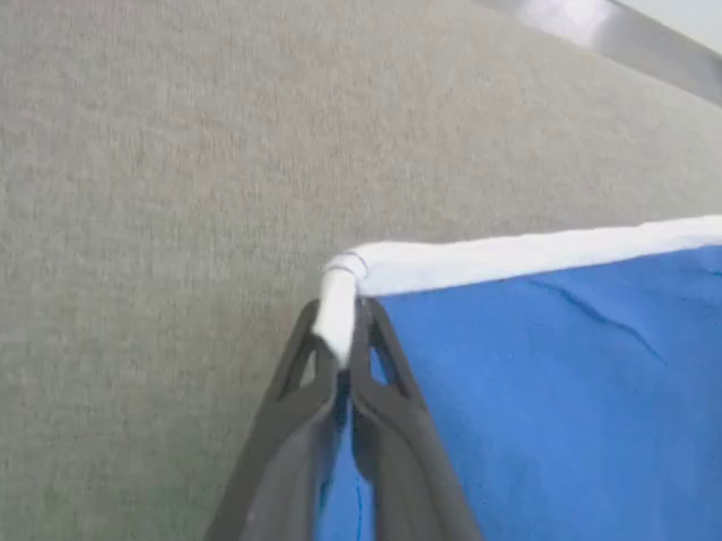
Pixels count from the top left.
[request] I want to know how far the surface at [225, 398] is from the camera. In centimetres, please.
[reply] 15.3
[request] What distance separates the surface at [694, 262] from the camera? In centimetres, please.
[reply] 25.1
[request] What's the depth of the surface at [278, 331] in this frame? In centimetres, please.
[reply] 17.0
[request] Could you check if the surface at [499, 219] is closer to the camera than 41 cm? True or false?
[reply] true
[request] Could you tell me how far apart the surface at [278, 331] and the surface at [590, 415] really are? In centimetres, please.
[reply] 11.9
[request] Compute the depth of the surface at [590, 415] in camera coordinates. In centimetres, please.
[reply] 20.4
